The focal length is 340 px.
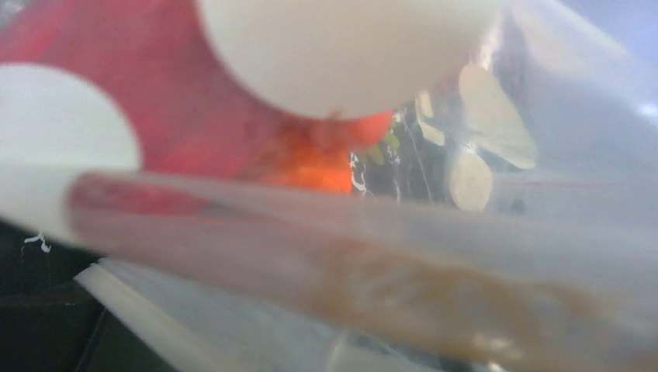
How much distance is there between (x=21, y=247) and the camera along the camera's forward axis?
14.4cm

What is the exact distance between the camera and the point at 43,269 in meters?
0.149

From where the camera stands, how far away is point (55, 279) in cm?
15.2

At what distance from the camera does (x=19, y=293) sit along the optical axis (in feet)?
0.471

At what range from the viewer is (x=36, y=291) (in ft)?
0.483

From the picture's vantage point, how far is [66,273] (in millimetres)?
154
